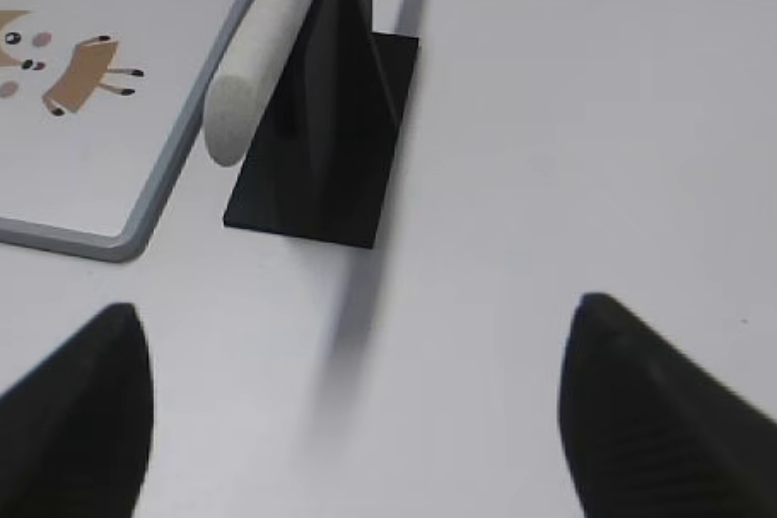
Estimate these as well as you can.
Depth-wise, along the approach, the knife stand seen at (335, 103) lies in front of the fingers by 304 mm.
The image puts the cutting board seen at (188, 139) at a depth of 470 mm.
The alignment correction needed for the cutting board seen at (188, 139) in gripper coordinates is 91 mm to the left and 95 mm down.
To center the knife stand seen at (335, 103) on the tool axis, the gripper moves 8 mm to the left and 62 mm down.
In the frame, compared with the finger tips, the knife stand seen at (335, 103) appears higher.
